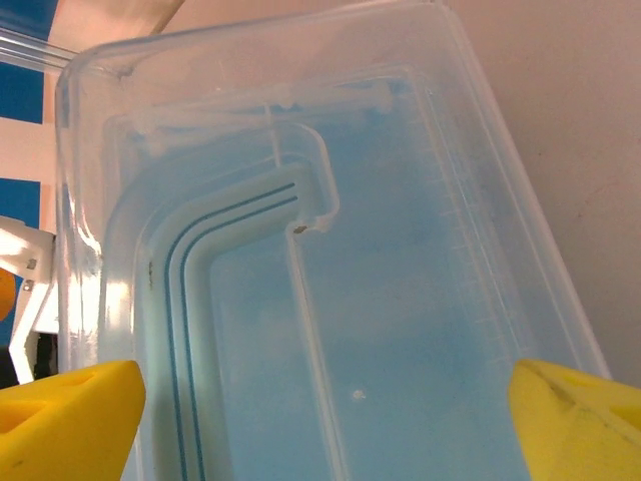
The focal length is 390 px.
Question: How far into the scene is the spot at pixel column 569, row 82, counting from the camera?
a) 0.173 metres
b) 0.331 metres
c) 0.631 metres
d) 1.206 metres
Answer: a)

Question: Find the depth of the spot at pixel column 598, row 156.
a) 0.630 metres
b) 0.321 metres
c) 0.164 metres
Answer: c)

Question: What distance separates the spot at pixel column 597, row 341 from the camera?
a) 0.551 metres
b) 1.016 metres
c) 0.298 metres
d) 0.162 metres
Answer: d)

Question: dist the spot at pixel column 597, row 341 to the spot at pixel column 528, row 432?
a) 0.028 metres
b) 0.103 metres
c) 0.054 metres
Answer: b)

